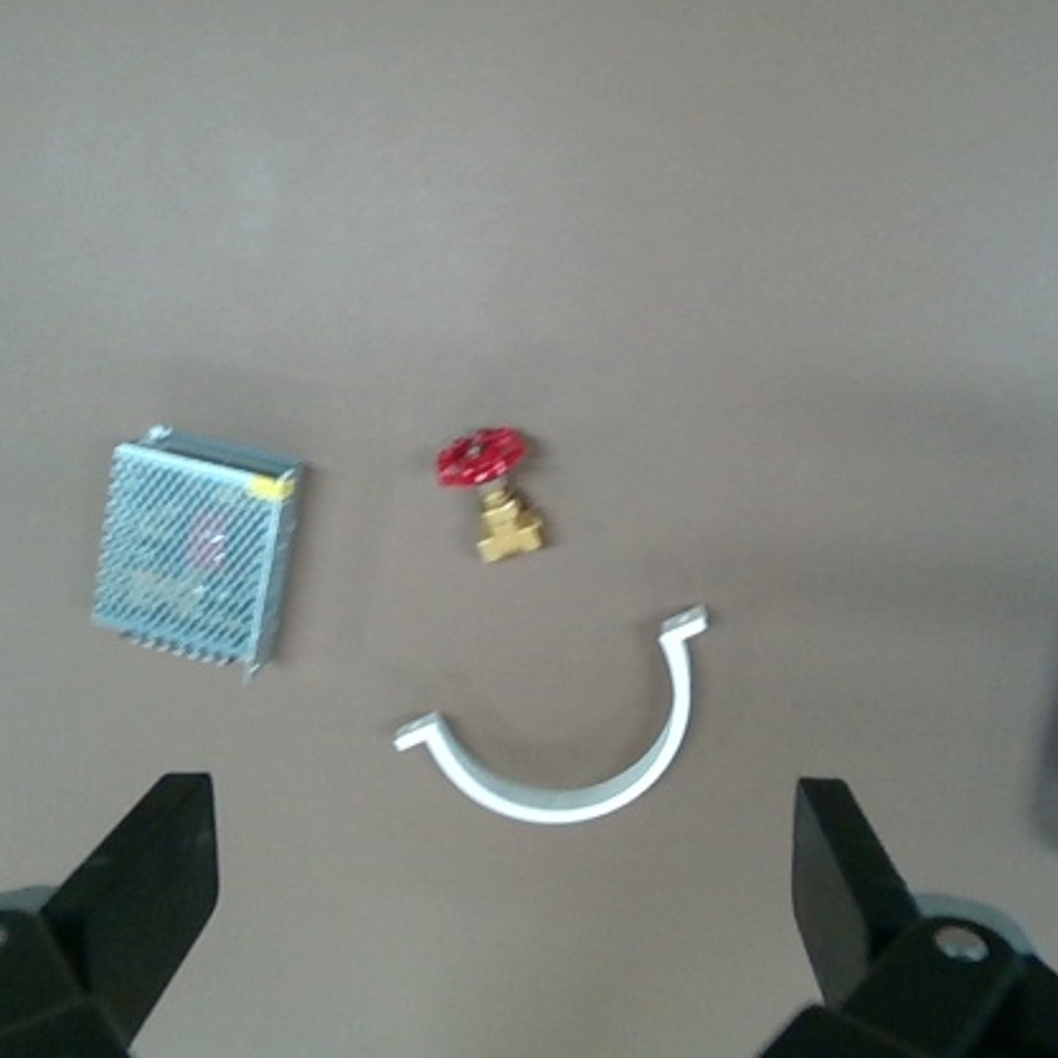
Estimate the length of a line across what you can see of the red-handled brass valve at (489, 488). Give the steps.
Real span ≈ 7.1 cm
Endpoints: (473, 434), (509, 553)
Span in the image = √((509 − 473)² + (553 − 434)²) = 124 px
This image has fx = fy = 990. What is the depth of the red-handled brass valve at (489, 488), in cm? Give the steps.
Distance from the camera = focal length × real span / span in the image = 990 × 7.1 / 124 = 56.7 cm
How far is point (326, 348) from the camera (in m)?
0.58
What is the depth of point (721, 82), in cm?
53.9
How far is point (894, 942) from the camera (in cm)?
10.9
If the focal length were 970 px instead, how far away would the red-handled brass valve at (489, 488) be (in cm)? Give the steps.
Distance from the camera = focal length × real span / span in the image = 970 × 7.1 / 124 = 55.5 cm
